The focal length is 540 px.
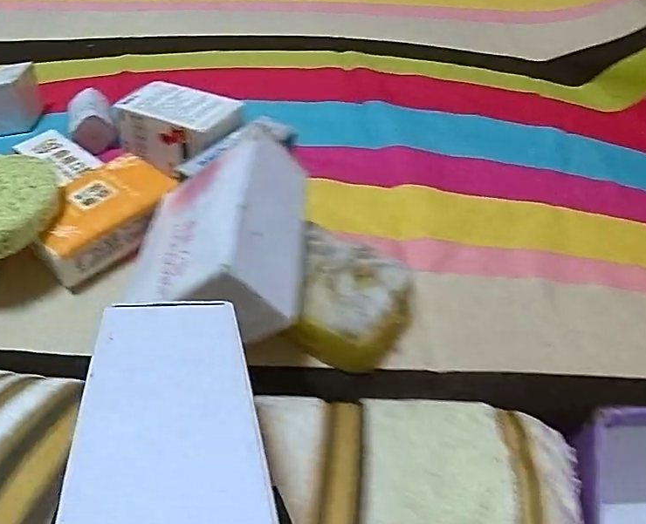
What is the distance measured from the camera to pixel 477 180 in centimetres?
33.4

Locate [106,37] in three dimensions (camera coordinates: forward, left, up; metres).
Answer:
(0.477, 0.197, 0.233)

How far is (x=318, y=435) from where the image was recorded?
0.535 ft

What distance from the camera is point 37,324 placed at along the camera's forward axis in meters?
0.224

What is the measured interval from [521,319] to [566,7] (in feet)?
1.574

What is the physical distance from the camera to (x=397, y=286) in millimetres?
220

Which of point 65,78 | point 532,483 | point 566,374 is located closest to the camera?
point 532,483

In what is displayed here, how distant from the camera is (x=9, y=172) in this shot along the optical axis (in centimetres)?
23.4

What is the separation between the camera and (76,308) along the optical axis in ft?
0.762

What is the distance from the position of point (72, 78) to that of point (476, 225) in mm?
347

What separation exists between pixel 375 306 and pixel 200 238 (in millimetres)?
73

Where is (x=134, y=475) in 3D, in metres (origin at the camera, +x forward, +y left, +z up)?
(0.084, 0.032, -0.037)

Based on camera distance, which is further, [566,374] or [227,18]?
[227,18]

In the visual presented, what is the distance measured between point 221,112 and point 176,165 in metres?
0.041

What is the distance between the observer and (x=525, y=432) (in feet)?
0.633

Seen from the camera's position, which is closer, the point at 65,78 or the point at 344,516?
the point at 344,516

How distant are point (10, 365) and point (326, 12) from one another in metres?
0.475

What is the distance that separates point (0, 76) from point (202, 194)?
0.250 meters

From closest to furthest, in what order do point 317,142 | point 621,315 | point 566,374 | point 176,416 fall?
point 176,416
point 566,374
point 621,315
point 317,142

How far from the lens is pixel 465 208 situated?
0.310 m

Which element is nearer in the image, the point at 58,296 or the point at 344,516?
the point at 344,516

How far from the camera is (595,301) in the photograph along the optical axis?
271 mm

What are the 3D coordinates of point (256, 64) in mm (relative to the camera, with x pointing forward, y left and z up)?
(437, 47, 168)
